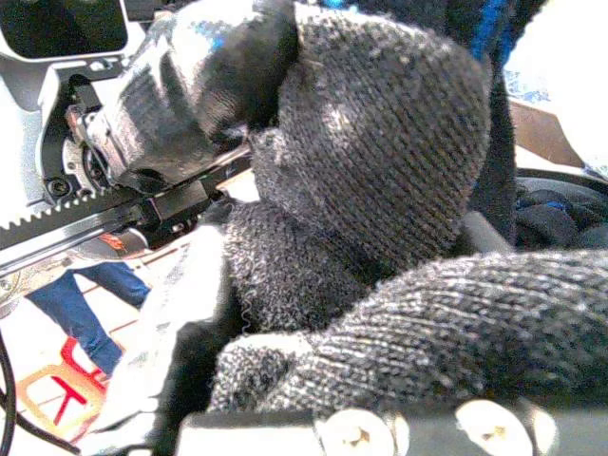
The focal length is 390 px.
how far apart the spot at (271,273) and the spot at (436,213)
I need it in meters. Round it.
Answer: about 0.03 m
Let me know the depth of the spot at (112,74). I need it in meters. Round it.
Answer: about 0.11 m
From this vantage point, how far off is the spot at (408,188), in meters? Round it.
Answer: about 0.06 m
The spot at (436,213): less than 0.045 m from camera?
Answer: no
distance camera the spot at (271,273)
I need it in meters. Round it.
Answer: about 0.06 m
